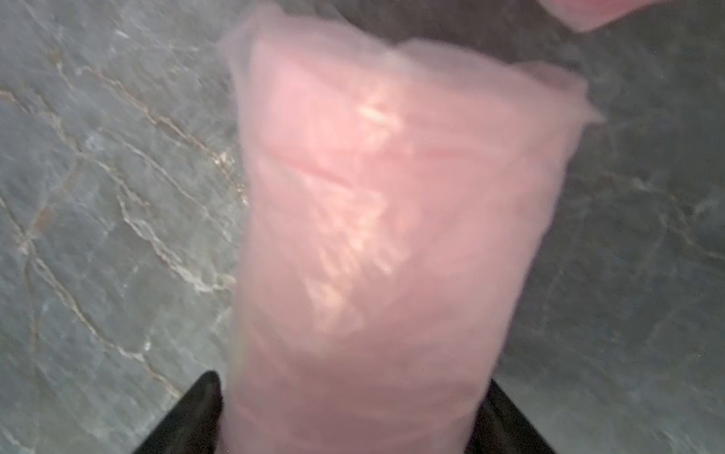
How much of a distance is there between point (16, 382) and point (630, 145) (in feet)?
0.66

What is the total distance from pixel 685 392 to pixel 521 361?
3.6 centimetres

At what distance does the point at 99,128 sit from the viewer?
102mm

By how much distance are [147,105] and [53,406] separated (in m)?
0.11

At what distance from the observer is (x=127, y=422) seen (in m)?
0.13

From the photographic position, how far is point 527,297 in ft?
0.32

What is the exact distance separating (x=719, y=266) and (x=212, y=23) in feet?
0.41

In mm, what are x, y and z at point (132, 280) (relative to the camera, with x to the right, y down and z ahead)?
(-71, 15, 116)

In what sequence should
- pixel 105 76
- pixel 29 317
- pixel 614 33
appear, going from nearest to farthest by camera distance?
pixel 614 33 < pixel 105 76 < pixel 29 317

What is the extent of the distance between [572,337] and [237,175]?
9.2cm

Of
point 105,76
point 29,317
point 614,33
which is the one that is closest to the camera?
point 614,33

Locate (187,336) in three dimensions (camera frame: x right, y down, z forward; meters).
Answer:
(-0.054, 0.031, 0.118)

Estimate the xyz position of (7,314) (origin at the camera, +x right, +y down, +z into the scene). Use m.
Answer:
(-0.122, 0.028, 0.128)

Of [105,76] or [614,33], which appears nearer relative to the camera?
[614,33]

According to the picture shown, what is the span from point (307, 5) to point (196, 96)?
0.04m

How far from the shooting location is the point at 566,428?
0.352ft

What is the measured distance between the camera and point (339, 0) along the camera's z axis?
3.20 inches

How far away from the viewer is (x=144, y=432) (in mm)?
133

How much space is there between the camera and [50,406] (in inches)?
5.38

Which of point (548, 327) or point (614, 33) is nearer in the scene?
point (614, 33)

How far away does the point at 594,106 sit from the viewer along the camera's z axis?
0.268 ft

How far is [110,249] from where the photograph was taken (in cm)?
11.4
